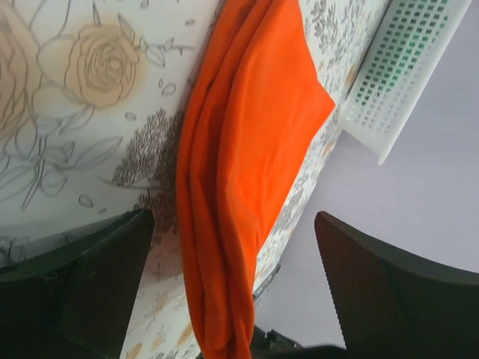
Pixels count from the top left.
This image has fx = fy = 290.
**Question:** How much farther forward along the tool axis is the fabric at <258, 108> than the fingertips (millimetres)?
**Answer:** approx. 55mm

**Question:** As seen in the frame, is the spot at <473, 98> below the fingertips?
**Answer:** no

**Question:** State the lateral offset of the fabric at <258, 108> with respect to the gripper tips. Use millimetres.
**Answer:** 15mm right

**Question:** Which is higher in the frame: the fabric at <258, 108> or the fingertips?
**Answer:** the fabric at <258, 108>

